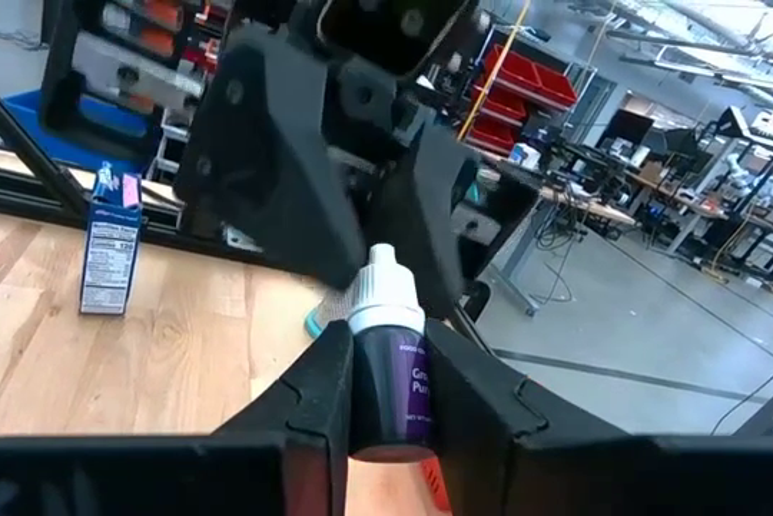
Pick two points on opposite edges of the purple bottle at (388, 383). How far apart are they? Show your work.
True size ≈ 5.1 cm
Opposite edges: (381, 244), (393, 462)
Apparent size = √((393 − 381)² + (462 − 244)²) = 218 px
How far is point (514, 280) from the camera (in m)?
3.275
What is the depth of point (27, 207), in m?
0.520
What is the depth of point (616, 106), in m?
5.204
